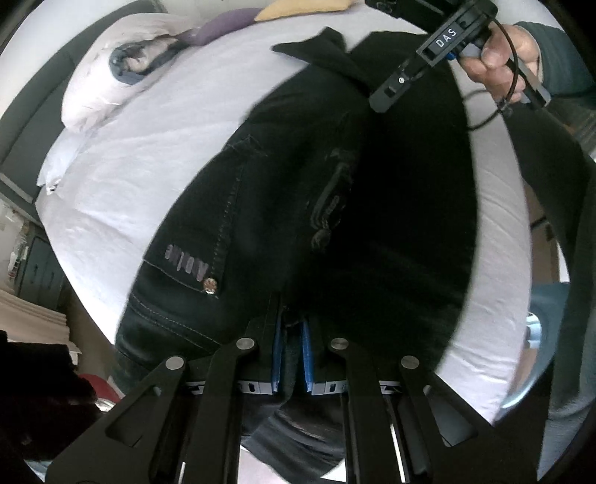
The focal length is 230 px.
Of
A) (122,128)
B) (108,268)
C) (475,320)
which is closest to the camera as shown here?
(475,320)

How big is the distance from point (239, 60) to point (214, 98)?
0.872 feet

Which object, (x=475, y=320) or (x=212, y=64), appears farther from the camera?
(x=212, y=64)

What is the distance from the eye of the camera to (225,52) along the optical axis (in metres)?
0.671

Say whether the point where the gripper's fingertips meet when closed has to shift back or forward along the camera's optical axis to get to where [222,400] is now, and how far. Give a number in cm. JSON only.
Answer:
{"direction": "back", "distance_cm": 8.0}

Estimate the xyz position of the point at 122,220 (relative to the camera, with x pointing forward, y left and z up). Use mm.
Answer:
(369, 346, 48)

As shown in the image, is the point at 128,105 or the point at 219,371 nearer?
the point at 219,371

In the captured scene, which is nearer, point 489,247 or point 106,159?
point 489,247

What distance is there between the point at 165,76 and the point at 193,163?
2.451 feet

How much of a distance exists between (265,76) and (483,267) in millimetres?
615

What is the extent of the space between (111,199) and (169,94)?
0.461 m

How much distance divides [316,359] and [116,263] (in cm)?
42.0

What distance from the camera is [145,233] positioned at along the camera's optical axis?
33.5cm

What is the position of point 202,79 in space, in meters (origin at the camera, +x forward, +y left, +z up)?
(0.578, 0.307, 0.553)

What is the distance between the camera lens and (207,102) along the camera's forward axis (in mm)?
481

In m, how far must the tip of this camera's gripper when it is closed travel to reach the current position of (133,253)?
0.339

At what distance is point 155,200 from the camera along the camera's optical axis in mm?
363

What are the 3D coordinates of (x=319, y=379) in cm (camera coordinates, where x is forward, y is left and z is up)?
(6.5, -0.8, -4.4)

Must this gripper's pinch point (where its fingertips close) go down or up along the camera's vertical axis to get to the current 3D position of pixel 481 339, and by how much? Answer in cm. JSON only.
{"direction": "down", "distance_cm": 6.7}

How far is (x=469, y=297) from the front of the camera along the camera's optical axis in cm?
18.8

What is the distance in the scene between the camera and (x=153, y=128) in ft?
1.650

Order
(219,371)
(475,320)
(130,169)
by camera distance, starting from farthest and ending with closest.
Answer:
(130,169), (475,320), (219,371)

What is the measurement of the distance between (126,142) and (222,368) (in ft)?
2.531

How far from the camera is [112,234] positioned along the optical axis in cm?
36.2

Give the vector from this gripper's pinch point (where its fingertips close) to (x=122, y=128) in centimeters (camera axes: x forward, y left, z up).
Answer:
(46.6, 63.9, 46.7)

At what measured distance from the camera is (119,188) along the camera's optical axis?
423 mm

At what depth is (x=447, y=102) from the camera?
0.722 ft
